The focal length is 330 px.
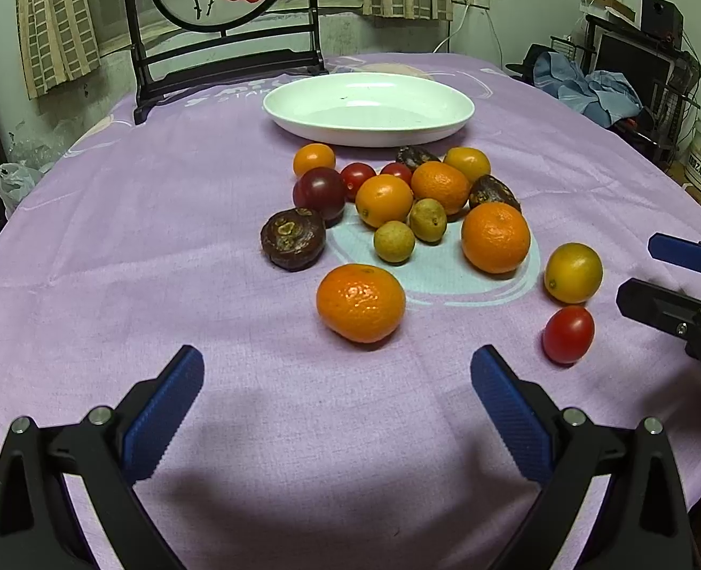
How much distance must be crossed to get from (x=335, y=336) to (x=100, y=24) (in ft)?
4.652

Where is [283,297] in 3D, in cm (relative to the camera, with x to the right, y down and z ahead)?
(-3.8, 0.8, 18.6)

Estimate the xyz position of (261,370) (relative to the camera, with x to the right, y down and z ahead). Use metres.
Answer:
(-0.043, 0.043, 0.154)

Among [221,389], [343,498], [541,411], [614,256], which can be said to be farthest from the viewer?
[614,256]

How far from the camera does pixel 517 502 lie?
4.12 inches

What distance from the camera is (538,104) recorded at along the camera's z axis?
439 mm

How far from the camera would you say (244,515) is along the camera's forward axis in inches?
4.15

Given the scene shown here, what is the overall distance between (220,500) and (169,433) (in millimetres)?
56

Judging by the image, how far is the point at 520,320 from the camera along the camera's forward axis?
172mm

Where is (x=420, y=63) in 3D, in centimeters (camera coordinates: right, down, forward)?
(15.1, -44.8, 55.0)

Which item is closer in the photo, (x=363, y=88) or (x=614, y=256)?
(x=614, y=256)

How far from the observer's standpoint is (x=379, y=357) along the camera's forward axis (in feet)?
0.525

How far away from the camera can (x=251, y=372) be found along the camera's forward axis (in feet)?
0.503

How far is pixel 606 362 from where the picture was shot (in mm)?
145

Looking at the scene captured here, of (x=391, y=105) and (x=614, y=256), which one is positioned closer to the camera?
(x=614, y=256)

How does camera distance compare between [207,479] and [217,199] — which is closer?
[207,479]

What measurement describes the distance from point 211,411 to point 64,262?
20.2 centimetres

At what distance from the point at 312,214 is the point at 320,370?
10.0cm

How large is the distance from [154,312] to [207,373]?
6.1 cm

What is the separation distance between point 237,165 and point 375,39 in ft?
3.608

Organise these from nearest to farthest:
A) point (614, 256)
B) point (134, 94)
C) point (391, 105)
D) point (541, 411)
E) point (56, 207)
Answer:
point (541, 411) < point (614, 256) < point (56, 207) < point (391, 105) < point (134, 94)

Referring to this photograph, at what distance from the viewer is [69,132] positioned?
862 millimetres

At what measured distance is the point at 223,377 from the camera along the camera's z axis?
150mm
